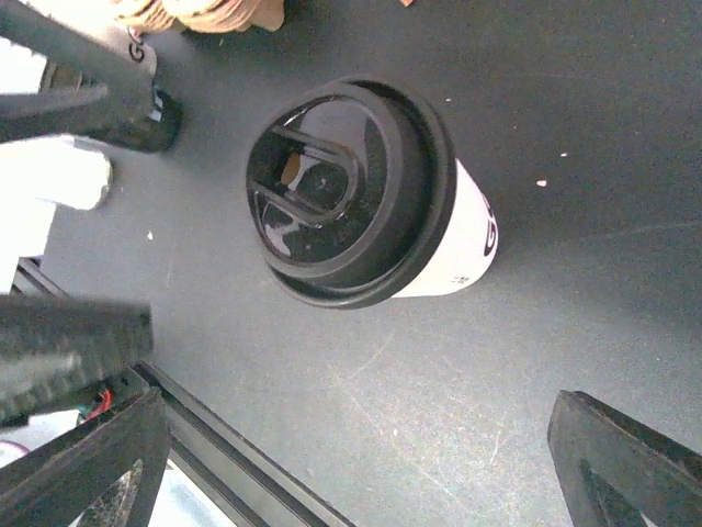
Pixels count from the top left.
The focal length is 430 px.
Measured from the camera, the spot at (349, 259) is 0.139 m away.
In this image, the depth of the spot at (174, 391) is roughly 0.380 m.
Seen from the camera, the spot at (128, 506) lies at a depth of 0.081 m.
